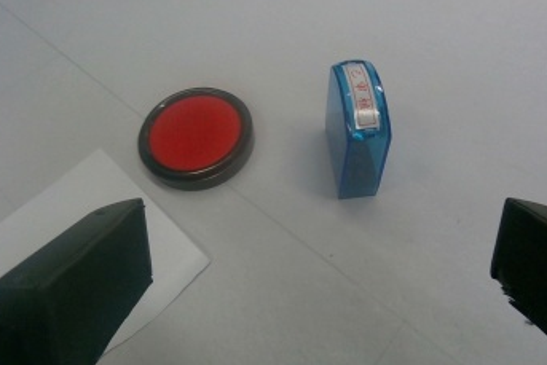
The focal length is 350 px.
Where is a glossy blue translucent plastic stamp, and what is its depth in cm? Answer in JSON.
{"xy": [358, 120], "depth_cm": 14.8}
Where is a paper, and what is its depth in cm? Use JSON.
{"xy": [94, 185], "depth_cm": 20.8}
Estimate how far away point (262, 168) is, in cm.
20.5
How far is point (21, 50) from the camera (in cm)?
27.1
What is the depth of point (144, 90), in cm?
24.2
